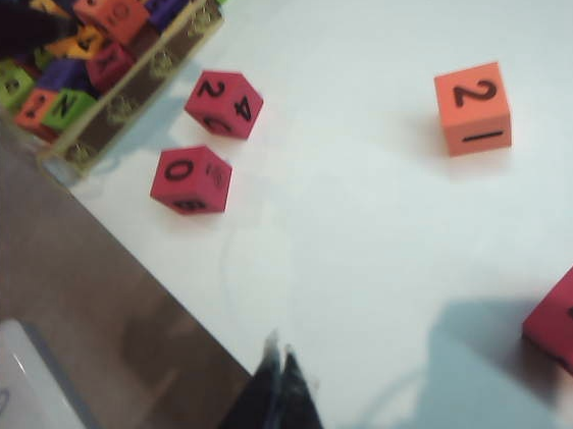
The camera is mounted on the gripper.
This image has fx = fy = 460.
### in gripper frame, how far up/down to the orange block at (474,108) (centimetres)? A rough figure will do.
6cm down.

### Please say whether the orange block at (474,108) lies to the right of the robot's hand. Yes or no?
Yes.

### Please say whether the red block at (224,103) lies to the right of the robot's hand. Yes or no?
No.

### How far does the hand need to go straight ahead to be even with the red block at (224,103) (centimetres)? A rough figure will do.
36cm.

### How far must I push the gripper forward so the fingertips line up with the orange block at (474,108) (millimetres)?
272mm.

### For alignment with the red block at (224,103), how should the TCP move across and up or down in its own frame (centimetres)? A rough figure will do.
10cm left, 9cm down.

